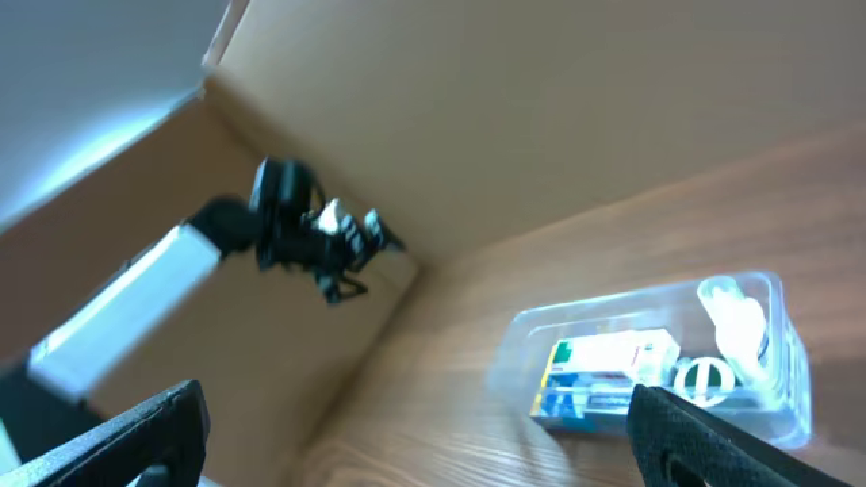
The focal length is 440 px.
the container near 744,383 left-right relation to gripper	right
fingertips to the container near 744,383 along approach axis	22.3 cm
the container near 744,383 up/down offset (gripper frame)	down by 19.8 cm
